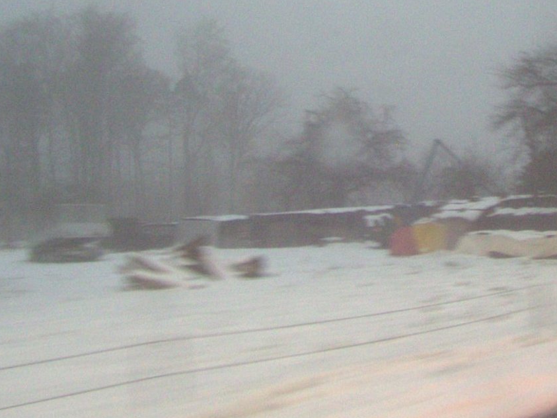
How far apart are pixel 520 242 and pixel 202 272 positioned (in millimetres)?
9073

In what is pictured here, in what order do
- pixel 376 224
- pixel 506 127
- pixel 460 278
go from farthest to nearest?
pixel 376 224 > pixel 506 127 > pixel 460 278

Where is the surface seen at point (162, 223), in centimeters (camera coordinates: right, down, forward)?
(-591, 72, 3571)

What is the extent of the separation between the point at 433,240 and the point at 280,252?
5987 millimetres

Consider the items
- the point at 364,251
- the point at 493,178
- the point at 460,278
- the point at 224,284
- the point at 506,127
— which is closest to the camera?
the point at 460,278

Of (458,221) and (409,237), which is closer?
(409,237)

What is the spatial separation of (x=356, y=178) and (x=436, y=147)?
9782 mm

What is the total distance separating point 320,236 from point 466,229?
717 centimetres

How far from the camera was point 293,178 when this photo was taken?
45.2 m

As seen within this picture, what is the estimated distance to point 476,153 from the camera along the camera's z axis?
34.4 m

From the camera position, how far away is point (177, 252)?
1523cm

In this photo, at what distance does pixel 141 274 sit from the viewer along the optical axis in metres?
14.3

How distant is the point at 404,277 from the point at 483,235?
7890 mm

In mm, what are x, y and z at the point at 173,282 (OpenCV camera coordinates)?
(-2056, 1419, 13719)

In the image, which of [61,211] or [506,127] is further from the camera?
[61,211]

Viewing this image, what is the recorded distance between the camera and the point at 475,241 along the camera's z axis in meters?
19.4

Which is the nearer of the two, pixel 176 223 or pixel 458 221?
pixel 458 221

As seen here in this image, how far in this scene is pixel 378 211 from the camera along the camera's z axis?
1276 inches

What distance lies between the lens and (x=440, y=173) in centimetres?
3567

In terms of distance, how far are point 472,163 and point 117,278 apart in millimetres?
22502

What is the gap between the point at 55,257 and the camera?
25533 mm

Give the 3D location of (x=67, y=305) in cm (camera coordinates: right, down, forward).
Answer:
(-332, 147, 1112)

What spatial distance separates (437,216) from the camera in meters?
25.4
